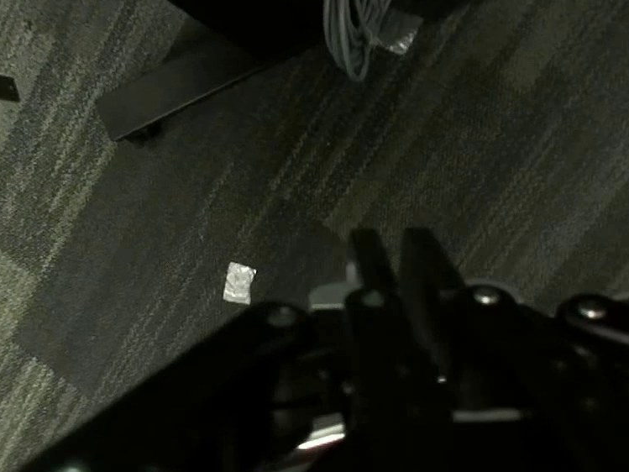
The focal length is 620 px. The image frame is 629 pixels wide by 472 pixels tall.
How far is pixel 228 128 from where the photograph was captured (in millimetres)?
1118

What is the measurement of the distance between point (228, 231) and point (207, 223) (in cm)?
4.5

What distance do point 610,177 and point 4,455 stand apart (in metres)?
1.272

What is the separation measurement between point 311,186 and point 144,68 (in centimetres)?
38.5

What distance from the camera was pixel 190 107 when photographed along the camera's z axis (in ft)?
3.718

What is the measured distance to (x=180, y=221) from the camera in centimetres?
115.0

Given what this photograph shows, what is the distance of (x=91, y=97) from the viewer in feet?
3.874

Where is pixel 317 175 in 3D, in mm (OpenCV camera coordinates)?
(6, -105, 1080)

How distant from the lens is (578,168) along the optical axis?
97.4 cm

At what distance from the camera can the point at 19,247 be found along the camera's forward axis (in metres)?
1.240

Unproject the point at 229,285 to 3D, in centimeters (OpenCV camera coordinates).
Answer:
(-15.6, 9.2, 112.8)

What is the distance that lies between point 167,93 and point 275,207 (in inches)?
10.71

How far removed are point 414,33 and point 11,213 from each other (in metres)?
0.854

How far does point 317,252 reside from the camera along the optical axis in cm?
108.4

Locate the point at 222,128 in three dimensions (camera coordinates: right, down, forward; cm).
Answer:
(-16.6, -19.5, 112.0)

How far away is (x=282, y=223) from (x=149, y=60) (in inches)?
15.42

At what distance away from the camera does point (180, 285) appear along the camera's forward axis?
1.153 m

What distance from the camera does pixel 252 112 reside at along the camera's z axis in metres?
1.105
